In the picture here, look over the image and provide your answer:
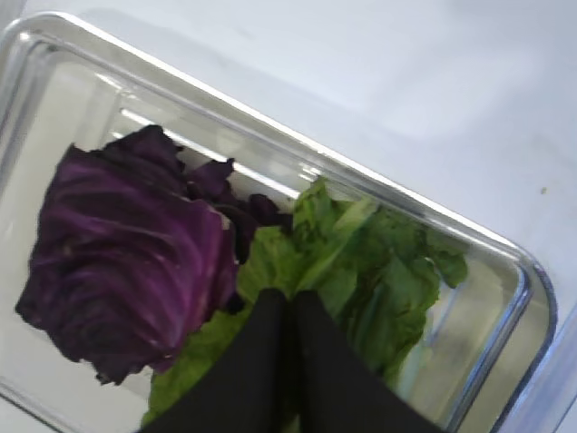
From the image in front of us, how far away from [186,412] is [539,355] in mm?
171

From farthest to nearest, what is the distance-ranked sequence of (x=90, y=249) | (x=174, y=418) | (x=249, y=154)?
(x=249, y=154), (x=90, y=249), (x=174, y=418)

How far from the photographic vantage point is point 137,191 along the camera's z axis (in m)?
0.171

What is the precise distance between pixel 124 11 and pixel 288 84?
8.6 centimetres

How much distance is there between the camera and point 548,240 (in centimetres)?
18.3

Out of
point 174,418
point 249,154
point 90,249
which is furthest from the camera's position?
point 249,154

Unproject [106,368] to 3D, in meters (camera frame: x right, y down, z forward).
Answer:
(-0.071, 0.059, 0.177)

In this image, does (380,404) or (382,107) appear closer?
(380,404)

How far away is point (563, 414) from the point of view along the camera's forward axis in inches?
7.46

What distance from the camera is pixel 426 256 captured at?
18.3 centimetres

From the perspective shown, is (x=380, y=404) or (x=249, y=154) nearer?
(x=380, y=404)

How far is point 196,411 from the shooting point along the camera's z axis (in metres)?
0.067

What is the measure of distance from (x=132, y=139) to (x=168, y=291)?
0.210 ft

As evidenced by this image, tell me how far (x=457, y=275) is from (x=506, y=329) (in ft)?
0.106

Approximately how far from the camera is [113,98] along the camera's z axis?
0.681 feet

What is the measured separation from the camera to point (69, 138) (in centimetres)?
21.4

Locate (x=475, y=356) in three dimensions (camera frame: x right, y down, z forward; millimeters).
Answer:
(79, 59, 190)

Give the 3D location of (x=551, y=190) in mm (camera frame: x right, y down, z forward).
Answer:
(108, -11, 183)

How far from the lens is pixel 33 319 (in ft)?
0.646

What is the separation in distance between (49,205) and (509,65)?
0.634 ft

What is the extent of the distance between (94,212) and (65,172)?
0.024 m

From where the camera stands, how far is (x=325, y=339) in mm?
91

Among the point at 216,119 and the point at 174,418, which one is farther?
the point at 216,119
